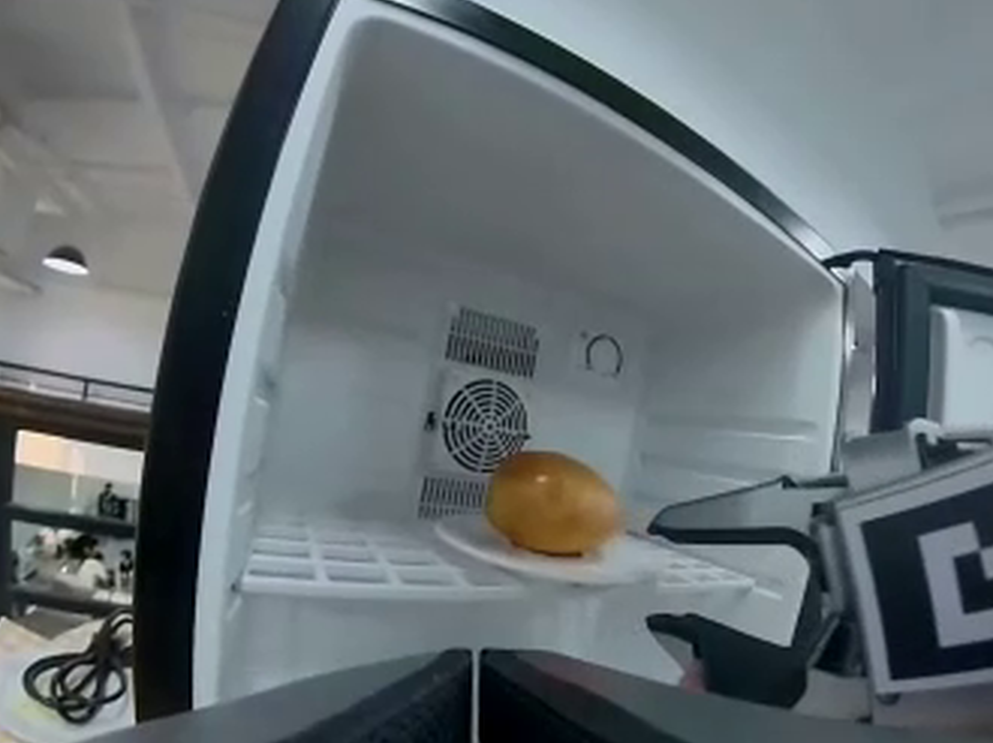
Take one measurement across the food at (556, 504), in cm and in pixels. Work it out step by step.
True span ~ 9.5 cm
Edges: (485, 494), (625, 514)
Span in the image = sqrt((625 - 485)**2 + (514 - 494)**2) = 141 px
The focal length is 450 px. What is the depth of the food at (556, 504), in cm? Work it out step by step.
Distance = focal length * true span / span in the image = 450 * 9.5 / 141 = 30.3 cm
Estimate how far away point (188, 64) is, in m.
2.223
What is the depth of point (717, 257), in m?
0.291
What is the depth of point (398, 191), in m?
0.270
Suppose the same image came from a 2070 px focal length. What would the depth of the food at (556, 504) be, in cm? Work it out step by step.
Distance = focal length * true span / span in the image = 2070 * 9.5 / 141 = 139.5 cm
